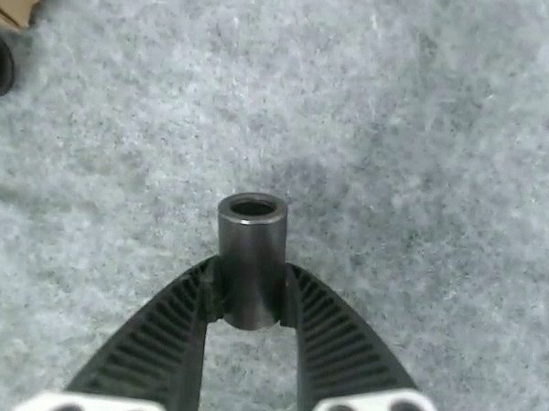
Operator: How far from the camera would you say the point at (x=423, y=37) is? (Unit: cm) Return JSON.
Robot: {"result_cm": 14.7}
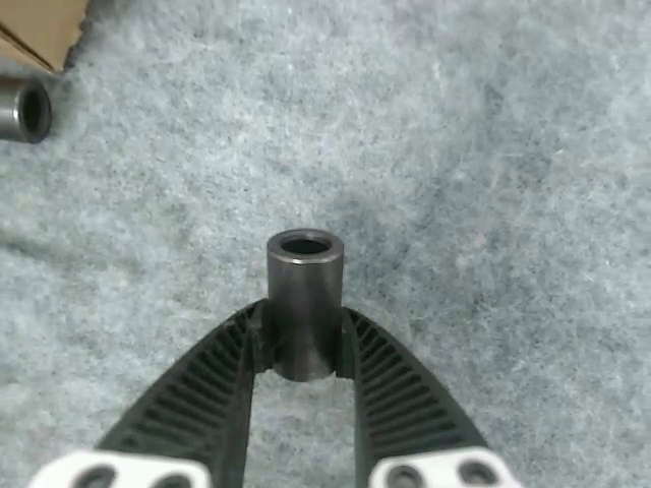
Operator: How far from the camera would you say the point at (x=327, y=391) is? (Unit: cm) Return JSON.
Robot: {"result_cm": 14.4}
